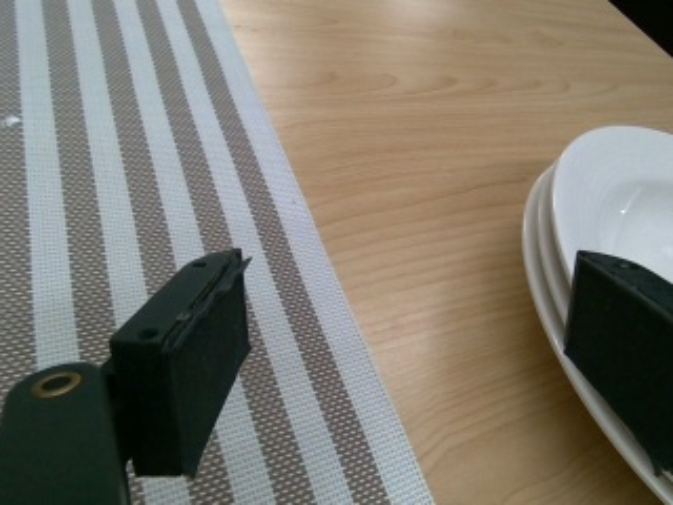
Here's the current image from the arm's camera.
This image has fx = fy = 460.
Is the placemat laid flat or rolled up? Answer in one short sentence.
The placemat is laid flat.
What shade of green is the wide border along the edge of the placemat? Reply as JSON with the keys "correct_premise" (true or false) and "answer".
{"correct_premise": false, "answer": "The border along the edge of the placemat is not green; it is white or pale grey."}
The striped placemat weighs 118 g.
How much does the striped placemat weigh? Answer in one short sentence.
The striped placemat weighs 118 g.
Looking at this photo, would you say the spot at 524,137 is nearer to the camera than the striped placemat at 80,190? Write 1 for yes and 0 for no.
0
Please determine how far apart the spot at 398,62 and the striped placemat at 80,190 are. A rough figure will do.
Straight line: 8 inches.
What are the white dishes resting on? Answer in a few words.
The wooden table
